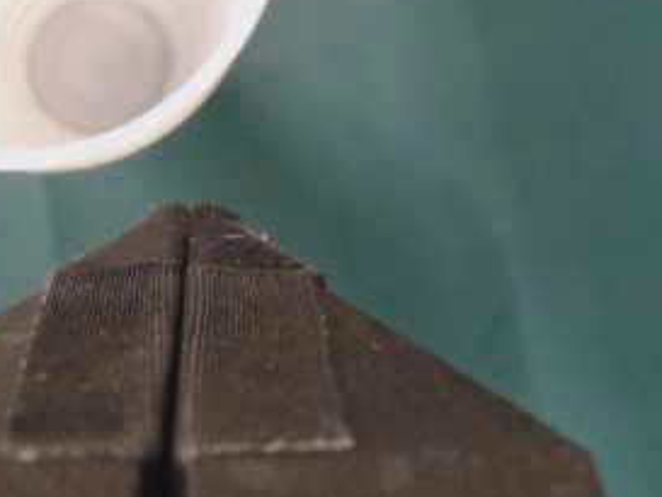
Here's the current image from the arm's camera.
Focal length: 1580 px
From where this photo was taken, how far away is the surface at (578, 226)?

29.4 cm, roughly.

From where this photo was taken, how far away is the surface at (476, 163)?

29.7 cm, roughly.

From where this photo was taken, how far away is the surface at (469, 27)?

30.2 cm, roughly.

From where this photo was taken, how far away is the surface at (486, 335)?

29.0 cm, roughly.

